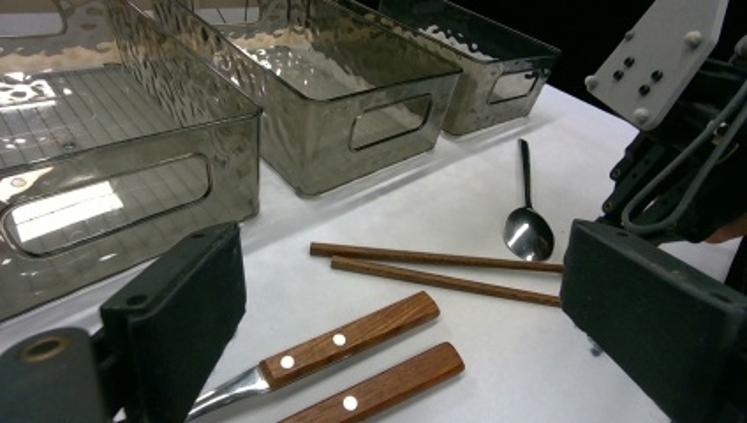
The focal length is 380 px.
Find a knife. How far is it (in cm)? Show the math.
Position in the image: (307, 356)
Edge pixels: (303, 342), (316, 371)
Size in the image = sqrt((316 - 303)^2 + (371 - 342)^2) = 32 px
Actual size: about 1.4 cm
Distance from the camera = focal length * actual size / size in the image = 380 * 1.4 / 32 = 16.6 cm
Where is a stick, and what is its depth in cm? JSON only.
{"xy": [344, 263], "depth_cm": 22.8}
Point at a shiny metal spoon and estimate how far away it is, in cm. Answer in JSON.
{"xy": [527, 233], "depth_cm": 28.4}
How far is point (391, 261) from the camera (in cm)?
24.3
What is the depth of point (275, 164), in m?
0.280
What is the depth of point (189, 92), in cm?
26.5
